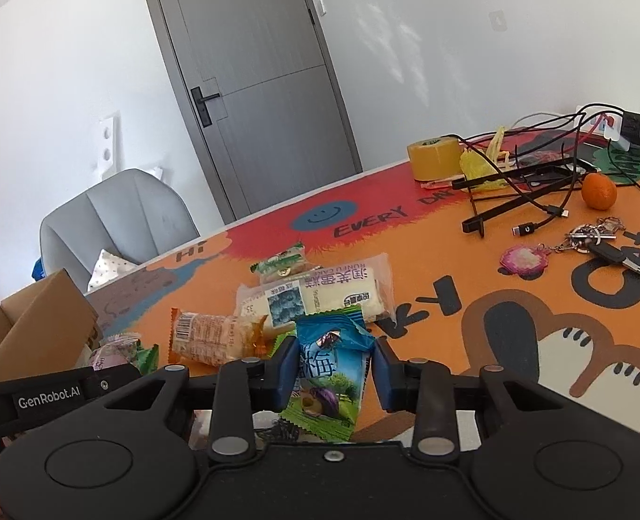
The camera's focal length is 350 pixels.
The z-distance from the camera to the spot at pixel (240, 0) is 1.47 m.
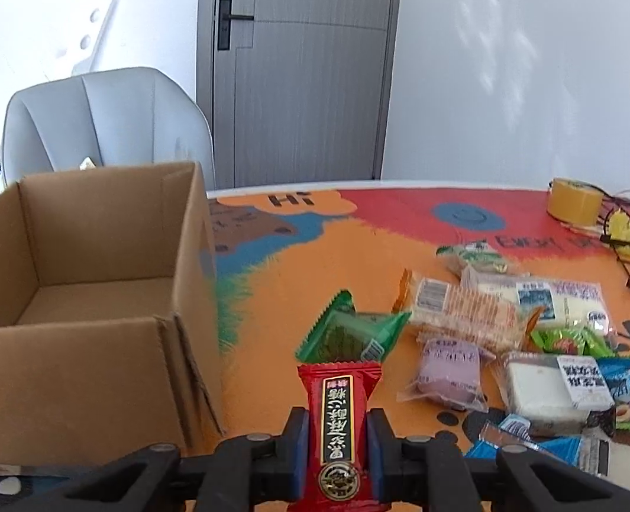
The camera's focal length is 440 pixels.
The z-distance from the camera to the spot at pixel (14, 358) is 0.13 m.
